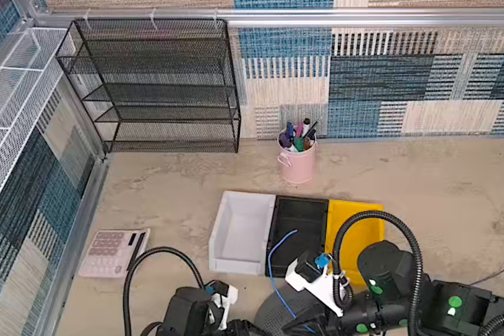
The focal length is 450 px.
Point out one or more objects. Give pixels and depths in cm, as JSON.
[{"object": "black mesh shelf rack", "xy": [150, 85], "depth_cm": 112.8}, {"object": "pink pen cup", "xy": [299, 168], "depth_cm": 110.4}]
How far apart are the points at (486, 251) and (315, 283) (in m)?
0.58
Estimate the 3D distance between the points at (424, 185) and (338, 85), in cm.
33.8
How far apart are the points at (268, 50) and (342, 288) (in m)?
0.67
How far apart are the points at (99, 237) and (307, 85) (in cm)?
62.1
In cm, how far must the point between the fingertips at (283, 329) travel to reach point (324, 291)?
11.5
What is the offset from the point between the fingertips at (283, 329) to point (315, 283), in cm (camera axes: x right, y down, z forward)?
4.5, -8.4, -7.1
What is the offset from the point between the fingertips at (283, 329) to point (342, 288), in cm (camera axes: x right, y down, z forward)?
8.1, -7.5, -6.0
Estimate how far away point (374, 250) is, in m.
0.57
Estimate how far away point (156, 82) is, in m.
1.12
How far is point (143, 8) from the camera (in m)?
0.96
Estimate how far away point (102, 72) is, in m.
1.07
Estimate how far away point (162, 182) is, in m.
1.15
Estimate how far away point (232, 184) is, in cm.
115.7
